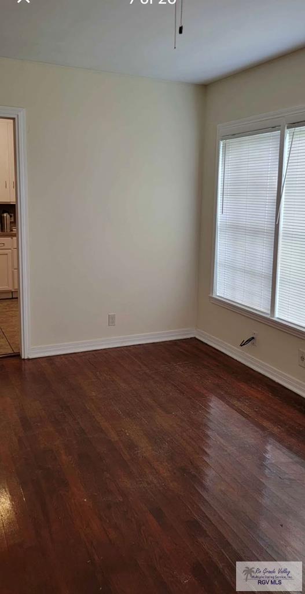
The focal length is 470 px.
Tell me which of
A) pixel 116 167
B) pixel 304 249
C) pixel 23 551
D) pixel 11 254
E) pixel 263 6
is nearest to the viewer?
pixel 23 551

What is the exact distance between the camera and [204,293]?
508cm

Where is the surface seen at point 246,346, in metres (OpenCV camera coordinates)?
(0.88, 0.46, 4.39)

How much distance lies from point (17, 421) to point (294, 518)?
186 centimetres

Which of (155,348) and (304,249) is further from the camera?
(155,348)

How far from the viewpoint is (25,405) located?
3441 mm

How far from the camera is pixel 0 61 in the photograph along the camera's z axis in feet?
12.7

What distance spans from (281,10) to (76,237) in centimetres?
251

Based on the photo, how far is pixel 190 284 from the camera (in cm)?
515

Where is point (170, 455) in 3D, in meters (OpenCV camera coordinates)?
(0.11, 0.95, 2.82)

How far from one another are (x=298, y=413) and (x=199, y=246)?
89.0 inches

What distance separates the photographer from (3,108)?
3967mm

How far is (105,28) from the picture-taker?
3.11 meters

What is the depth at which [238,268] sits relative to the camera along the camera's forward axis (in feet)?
14.7

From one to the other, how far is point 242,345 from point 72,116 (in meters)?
2.60

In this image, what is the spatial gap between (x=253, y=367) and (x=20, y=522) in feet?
8.59

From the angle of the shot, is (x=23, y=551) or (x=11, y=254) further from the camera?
(x=11, y=254)

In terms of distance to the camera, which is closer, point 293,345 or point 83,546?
point 83,546

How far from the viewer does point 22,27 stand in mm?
3156

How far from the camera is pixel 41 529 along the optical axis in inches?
85.5

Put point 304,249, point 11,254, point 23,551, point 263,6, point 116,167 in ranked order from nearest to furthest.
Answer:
point 23,551, point 263,6, point 304,249, point 116,167, point 11,254

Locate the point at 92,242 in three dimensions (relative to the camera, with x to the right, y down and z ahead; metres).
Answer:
(-0.58, -0.53, 4.55)

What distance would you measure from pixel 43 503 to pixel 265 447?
139cm
